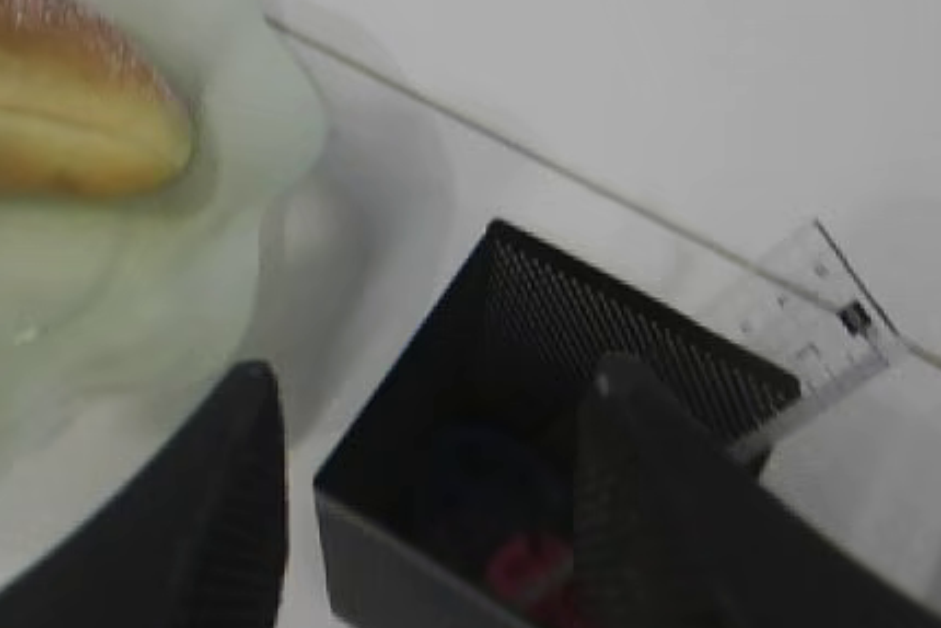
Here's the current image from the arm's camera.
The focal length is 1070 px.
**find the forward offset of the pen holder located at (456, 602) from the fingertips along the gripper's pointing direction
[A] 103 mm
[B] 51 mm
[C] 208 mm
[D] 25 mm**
[B]

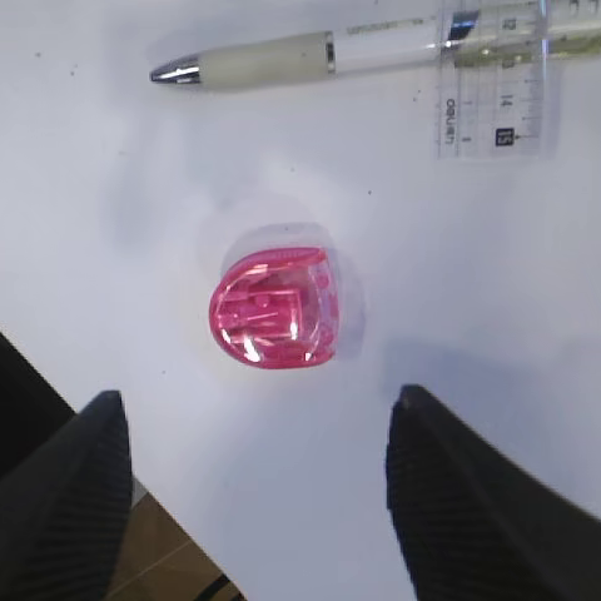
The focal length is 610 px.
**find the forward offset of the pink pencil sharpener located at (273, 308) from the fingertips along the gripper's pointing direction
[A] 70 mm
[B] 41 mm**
[A]

